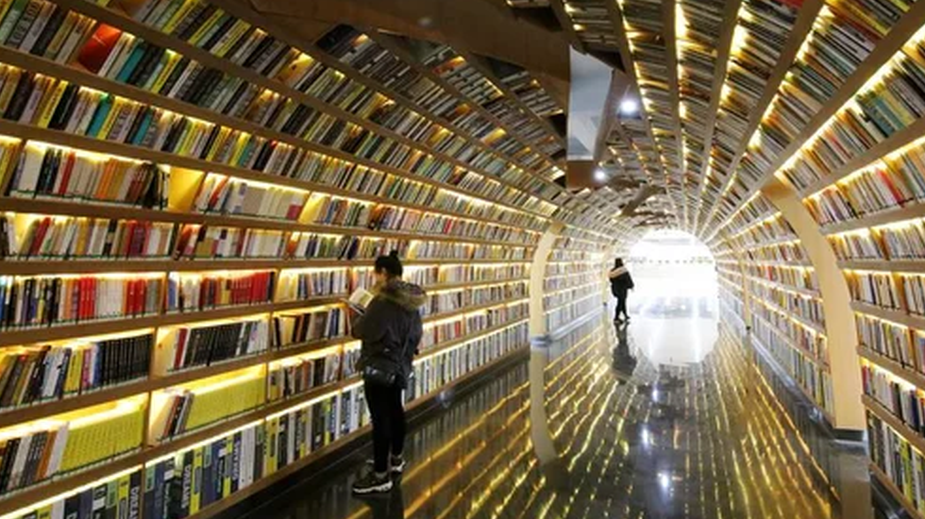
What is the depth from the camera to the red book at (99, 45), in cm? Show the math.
Edges: (111, 26), (84, 69)
Physical span across the view ≈ 21.5 cm
Span in pixels = √((111 − 84)² + (69 − 26)²) = 51 px
Focal length ≈ 620 px
Depth = focal length × physical span ÷ span in pixels = 620 × 21.5 ÷ 51 = 261.4 cm
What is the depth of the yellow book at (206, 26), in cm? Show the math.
Edges: (190, 25), (228, 25)
Physical span across the view ≈ 17.8 cm
Span in pixels = 228 − 190 = 38 px
Depth = focal length × physical span ÷ span in pixels = 620 × 17.8 ÷ 38 = 290.4 cm
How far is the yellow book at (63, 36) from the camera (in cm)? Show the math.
Edges: (81, 15), (50, 59)
Physical span across the view ≈ 21.2 cm
Span in pixels = √((81 − 50)² + (59 − 15)²) = 54 px
Depth = focal length × physical span ÷ span in pixels = 620 × 21.2 ÷ 54 = 243.4 cm
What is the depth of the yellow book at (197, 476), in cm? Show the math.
Edges: (198, 447), (195, 513)
Physical span across the view ≈ 36.5 cm
Span in pixels = √((198 − 195)² + (513 − 447)²) = 66 px
Depth = focal length × physical span ÷ span in pixels = 620 × 36.5 ÷ 66 = 342.9 cm
